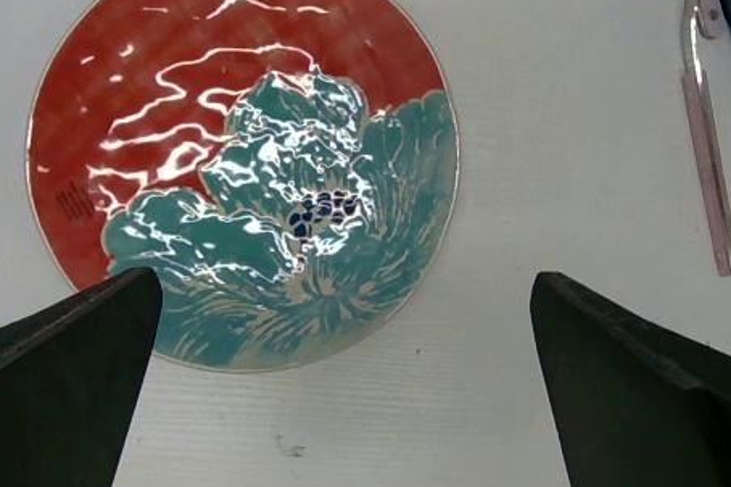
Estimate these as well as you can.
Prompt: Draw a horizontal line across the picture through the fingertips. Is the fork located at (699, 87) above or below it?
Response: Above

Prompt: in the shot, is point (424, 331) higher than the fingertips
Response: No

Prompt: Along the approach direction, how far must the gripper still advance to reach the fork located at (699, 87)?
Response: 19.5 centimetres

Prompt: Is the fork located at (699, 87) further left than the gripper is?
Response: No

